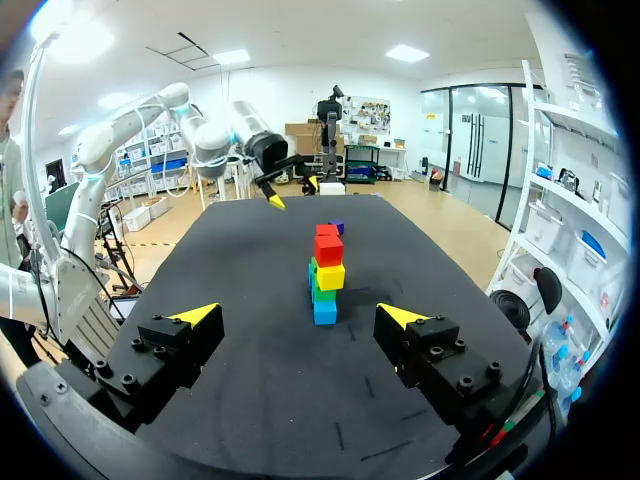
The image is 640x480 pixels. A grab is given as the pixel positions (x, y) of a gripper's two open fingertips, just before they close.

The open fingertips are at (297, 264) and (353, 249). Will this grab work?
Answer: Yes

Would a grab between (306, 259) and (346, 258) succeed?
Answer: Yes

